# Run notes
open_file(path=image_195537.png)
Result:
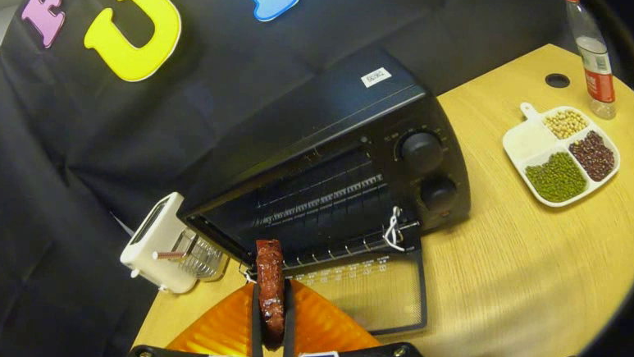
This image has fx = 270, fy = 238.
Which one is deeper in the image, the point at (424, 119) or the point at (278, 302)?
The point at (424, 119)
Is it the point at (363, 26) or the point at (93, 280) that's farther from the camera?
The point at (93, 280)
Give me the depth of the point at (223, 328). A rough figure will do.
0.08 meters
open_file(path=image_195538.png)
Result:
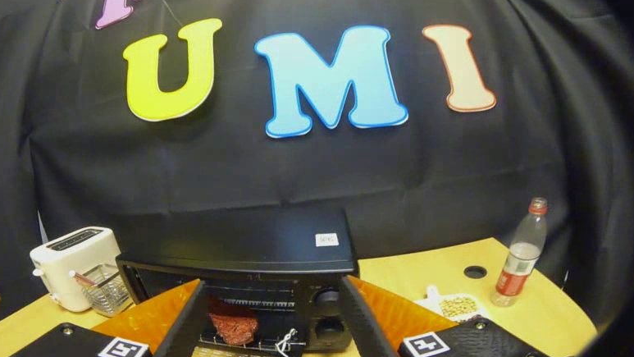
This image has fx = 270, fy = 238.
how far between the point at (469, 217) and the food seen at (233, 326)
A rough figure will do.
0.61 meters
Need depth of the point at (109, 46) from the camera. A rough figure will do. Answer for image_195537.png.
0.44 meters
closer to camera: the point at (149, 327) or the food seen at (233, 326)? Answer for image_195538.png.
The point at (149, 327)
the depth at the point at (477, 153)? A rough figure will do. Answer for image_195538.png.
0.60 meters
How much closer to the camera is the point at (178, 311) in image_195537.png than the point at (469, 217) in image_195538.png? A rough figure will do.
0.18 meters
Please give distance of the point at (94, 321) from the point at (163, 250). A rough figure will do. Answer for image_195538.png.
0.30 meters
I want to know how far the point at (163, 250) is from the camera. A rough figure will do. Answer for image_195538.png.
0.31 meters
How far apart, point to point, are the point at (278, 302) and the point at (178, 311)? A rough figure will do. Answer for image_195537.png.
0.48 meters
